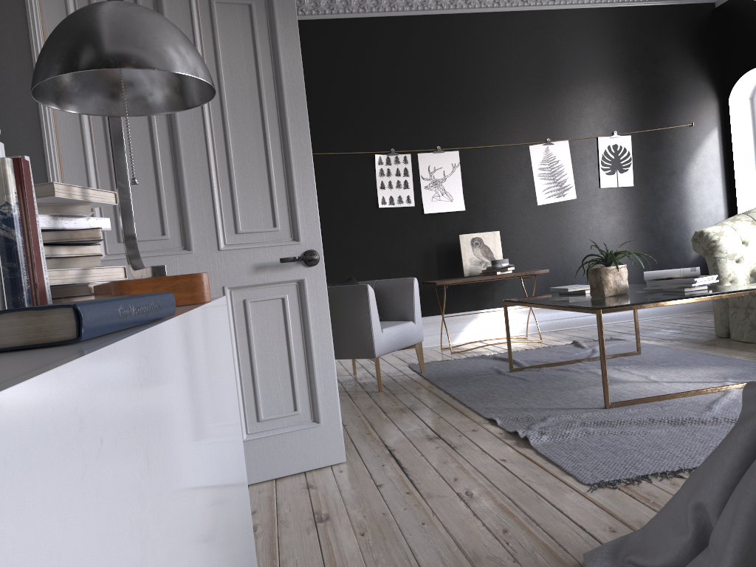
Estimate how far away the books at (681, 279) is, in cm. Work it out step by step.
Edges: (647, 281), (717, 279)
Actual size: about 44.4 cm
Apparent size = sqrt((717 - 647)^2 + (281 - 279)^2) = 70 px
Focal length: about 650 px
Distance from the camera = focal length * actual size / apparent size = 650 * 44.4 / 70 = 412.3 cm
